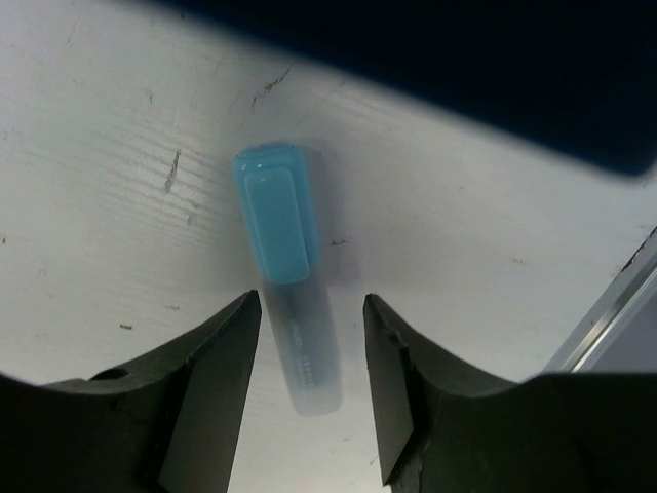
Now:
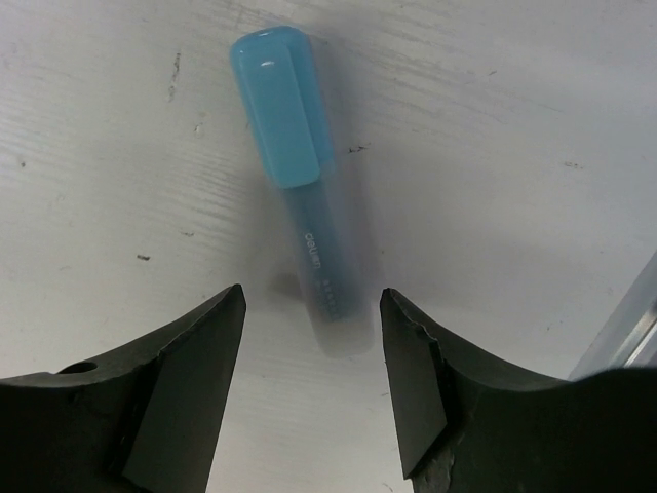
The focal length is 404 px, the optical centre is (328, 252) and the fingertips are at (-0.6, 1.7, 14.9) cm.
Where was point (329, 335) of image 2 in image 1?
[304, 399]
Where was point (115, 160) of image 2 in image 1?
[103, 241]
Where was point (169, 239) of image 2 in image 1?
[154, 312]
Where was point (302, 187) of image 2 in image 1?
[292, 283]
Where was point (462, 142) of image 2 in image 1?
[431, 240]
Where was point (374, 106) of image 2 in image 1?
[357, 207]
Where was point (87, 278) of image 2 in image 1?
[65, 344]
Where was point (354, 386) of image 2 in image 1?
[321, 436]
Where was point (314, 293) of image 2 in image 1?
[294, 368]
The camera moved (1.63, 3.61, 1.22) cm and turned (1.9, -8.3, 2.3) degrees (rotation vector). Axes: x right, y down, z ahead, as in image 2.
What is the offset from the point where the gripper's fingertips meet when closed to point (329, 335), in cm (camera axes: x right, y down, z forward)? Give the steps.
Same point in image 1: (304, 399)
Lens distortion: small
Corrected for the turn = (304, 399) rotated by (-1.9, 8.3, -2.3) degrees = (369, 415)
Disparity in y = 415 - 335 = 80 px
Pixels from centre = 415 - 252 = 163 px
Depth = (focal length * move down - pixels from centre * move ahead) / disparity = (404 * 3.61 - 163 * 1.22) / 80 = (1458.44 - 198.86) / 80 = 1259.58 / 80 = 15.7 cm
Right of the camera = (x - centre x) * depth / focal length = (329 - 328) * 15.7 / 404 = 0.0 cm
Down from the camera = (y - centre y) * depth / focal length = (335 - 252) * 15.7 / 404 = 3.2 cm
Offset = (right, down, depth) - fingertips = (0.0, 3.2, 15.7) - (-0.6, 1.7, 14.9) = (0.6, 1.5, 0.8) cm
If I closed now, would that point be between the fingertips? maybe
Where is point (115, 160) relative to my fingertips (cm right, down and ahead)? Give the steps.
Same point in image 1: (103, 241)
Lens distortion: small
Corrected for the turn = (103, 241) rotated by (-1.9, 8.3, -2.3) degrees = (174, 262)
Disparity in y = 262 - 160 = 102 px
Pixels from centre = 262 - 252 = 10 px
Depth = (focal length * move down - pixels from centre * move ahead) / disparity = (404 * 3.61 - 10 * 1.22) / 102 = (1458.44 - 12.2) / 102 = 1446.24 / 102 = 14.2 cm
Right of the camera = (x - centre x) * depth / focal length = (115 - 328) * 14.2 / 404 = -7.5 cm
Down from the camera = (y - centre y) * depth / focal length = (160 - 252) * 14.2 / 404 = -3.2 cm
Offset = (right, down, depth) - fingertips = (-7.5, -3.2, 14.2) - (-0.6, 1.7, 14.9) = (-6.9, -4.9, -0.7) cm
If I closed now, would that point be between the fingertips? no
